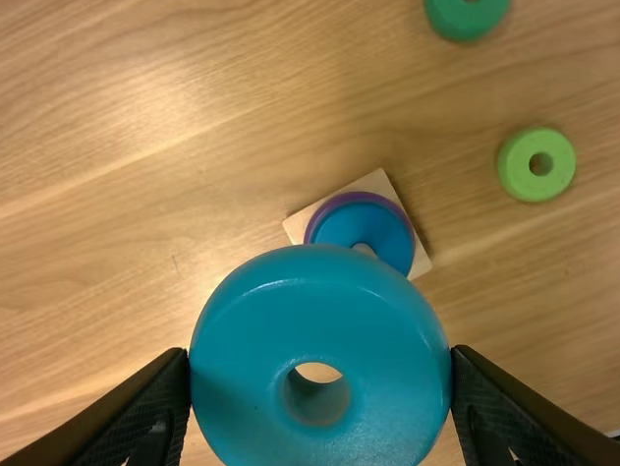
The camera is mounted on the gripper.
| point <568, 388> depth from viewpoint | 30.8 cm |
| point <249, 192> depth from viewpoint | 30.2 cm |
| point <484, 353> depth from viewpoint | 30.8 cm |
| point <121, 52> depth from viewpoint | 29.4 cm |
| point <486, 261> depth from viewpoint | 29.9 cm |
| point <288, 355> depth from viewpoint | 8.2 cm |
